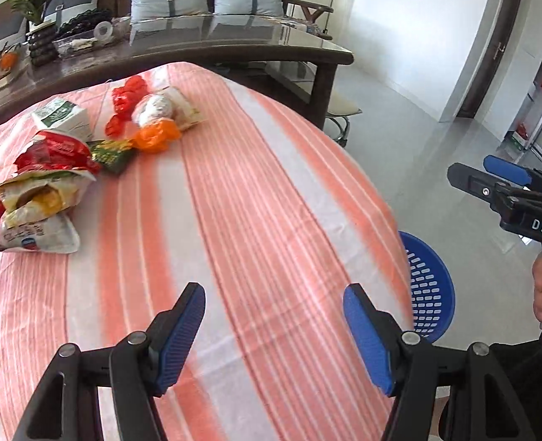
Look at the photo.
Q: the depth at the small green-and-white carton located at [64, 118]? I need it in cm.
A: Approximately 18.5 centimetres
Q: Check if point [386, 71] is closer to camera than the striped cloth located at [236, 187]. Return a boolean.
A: False
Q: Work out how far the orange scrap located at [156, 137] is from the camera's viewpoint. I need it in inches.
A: Approximately 8.1 inches
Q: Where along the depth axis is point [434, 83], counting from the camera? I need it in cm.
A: Approximately 158.5 centimetres
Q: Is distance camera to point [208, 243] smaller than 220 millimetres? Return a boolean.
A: True
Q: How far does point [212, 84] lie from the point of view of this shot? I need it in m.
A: Approximately 0.323 metres
